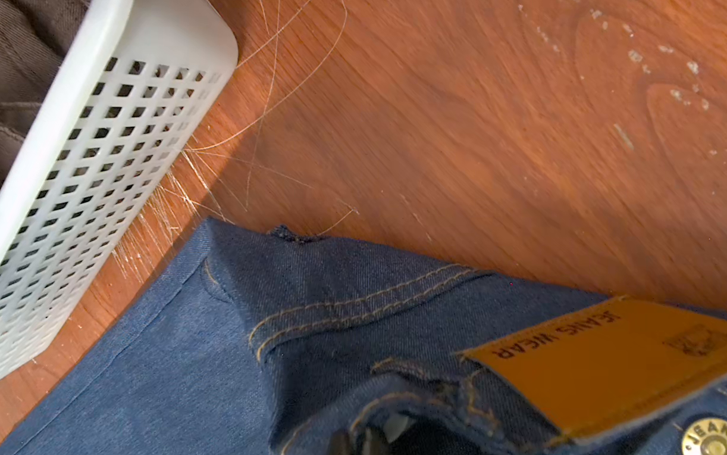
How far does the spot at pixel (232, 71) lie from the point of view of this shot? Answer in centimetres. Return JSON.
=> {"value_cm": 21.8}
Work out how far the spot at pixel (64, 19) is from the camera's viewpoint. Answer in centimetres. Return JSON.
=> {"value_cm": 21.7}
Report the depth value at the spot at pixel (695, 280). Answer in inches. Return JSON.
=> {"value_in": 6.1}
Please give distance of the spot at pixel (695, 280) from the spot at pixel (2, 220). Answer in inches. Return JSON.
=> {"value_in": 10.3}
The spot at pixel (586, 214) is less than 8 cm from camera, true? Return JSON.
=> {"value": false}
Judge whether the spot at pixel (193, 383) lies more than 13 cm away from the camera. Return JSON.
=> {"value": true}
